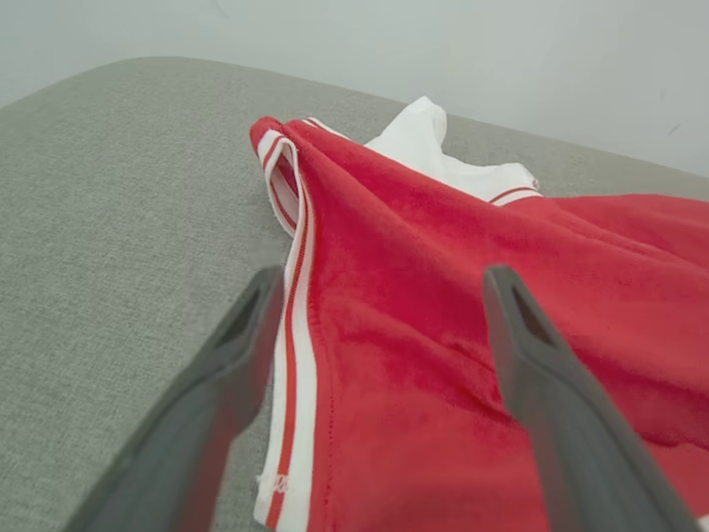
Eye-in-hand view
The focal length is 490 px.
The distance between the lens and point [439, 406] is 7.2 in.
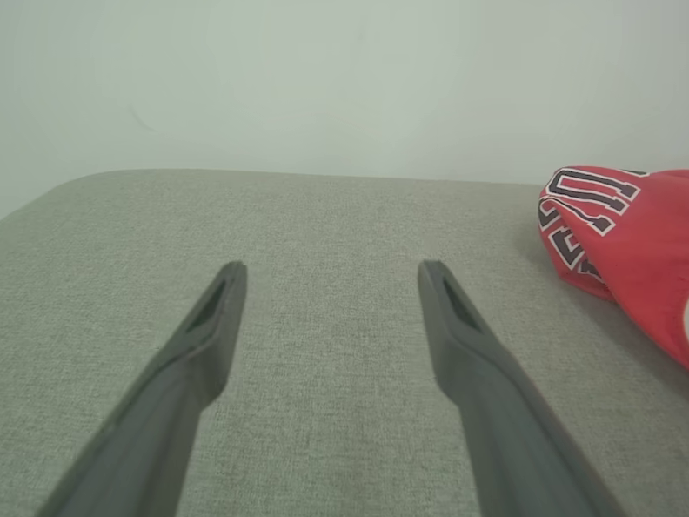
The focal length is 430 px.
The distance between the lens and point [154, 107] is 23.5 in.
